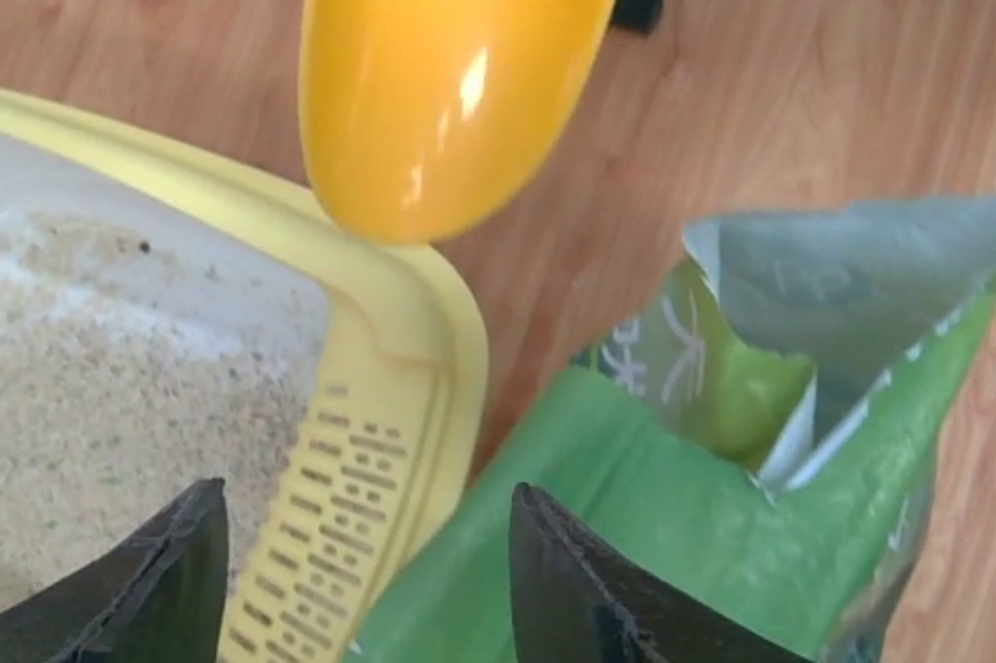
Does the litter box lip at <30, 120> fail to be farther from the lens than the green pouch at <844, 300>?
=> no
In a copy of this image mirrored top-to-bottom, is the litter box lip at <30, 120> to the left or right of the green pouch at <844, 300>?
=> left
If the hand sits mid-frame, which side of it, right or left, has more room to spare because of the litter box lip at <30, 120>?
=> right
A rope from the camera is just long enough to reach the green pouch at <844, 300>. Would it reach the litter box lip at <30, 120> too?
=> no
